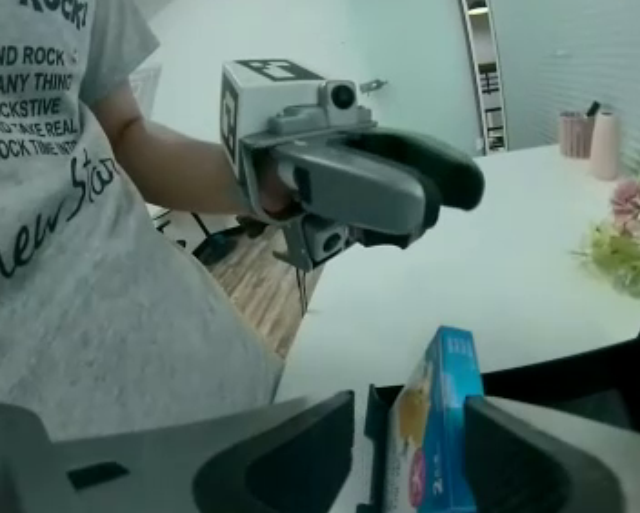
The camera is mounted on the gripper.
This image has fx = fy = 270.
[request] What's the z-distance of the spot at column 575, row 384 from the camera? No need to be exact.
[reply] About 15 cm
[request] how far away is the surface at column 193, row 99 from the surface at column 291, row 331
No need to be exact.
[reply] About 232 cm
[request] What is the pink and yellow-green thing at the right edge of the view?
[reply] A bunch of flowers
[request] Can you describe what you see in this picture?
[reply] Your gripper's dark fingers are around a blue box near a white table, while a person in a grey printed T-shirt stands on the left with another gripper device on their hand, and flowers and a few small items sit on the table.
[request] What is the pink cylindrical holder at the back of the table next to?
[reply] It is next to a smooth, pale pink bottle-like object.
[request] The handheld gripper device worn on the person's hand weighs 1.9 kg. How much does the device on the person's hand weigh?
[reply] 1.9 kg
[request] What distance separates the white table at column 424, row 268 from the spot at column 575, row 384? No need to be exact.
[reply] About 24 cm
